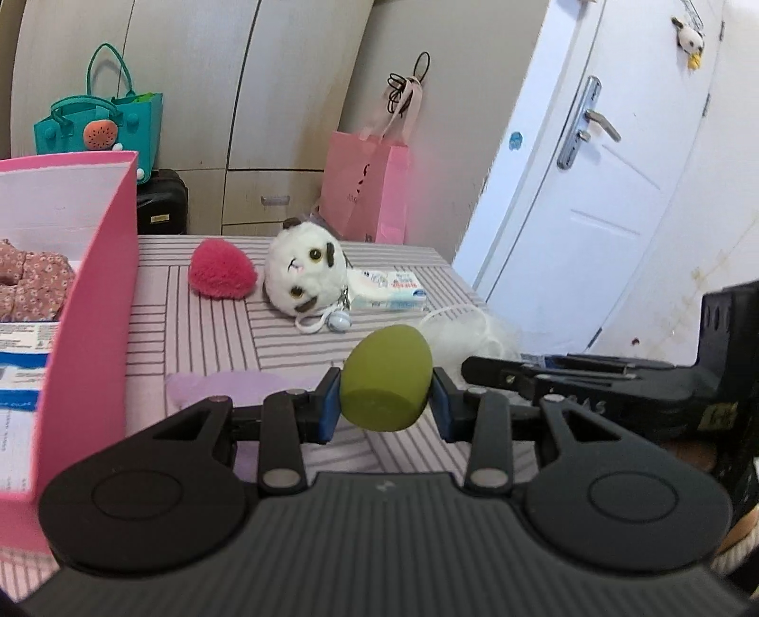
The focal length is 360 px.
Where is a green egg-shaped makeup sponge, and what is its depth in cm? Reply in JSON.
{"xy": [385, 378], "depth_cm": 13.2}
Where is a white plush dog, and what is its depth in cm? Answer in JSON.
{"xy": [307, 268], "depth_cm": 26.5}
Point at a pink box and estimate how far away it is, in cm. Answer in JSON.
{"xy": [90, 204], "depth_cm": 22.5}
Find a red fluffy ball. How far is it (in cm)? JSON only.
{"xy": [222, 271], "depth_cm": 27.3}
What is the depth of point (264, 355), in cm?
25.4
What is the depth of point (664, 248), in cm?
103.9
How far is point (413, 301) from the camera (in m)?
0.352
